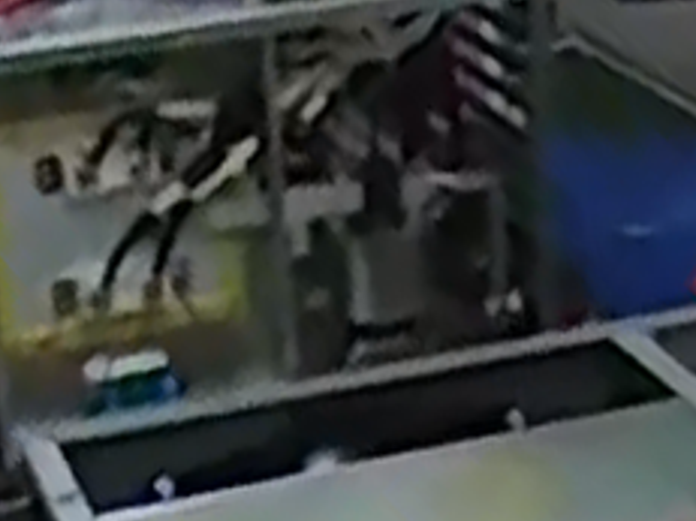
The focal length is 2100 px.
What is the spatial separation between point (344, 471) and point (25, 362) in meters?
0.515

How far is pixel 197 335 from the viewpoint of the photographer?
146.0 centimetres

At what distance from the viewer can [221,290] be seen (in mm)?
1426

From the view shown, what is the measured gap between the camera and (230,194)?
1404mm

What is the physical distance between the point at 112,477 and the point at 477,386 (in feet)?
0.569

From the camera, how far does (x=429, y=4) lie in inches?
56.82

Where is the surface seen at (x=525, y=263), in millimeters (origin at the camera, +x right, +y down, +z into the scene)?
(129, 2, 1531)

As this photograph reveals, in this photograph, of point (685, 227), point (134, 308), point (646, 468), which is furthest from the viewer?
point (685, 227)

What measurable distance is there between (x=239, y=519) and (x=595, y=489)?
15.5 cm

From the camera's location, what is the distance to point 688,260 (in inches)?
65.78

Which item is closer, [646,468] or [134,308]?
[646,468]

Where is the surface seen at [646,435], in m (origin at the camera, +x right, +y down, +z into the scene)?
(0.128, 0.075, 0.906)

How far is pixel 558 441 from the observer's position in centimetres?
92.1

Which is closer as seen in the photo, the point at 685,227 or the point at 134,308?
the point at 134,308

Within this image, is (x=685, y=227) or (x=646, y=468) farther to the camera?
(x=685, y=227)

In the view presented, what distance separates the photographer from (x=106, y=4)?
1.447 metres

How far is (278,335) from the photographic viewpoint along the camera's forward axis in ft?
4.922

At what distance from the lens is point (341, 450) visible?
3.121ft

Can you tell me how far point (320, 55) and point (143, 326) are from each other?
22.1 centimetres

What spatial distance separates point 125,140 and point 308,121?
13.3cm

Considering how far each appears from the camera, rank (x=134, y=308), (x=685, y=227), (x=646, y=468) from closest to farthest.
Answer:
(x=646, y=468) → (x=134, y=308) → (x=685, y=227)

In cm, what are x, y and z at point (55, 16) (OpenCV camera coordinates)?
(-19.2, -16.0, 137.8)

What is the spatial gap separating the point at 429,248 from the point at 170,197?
11.62 inches
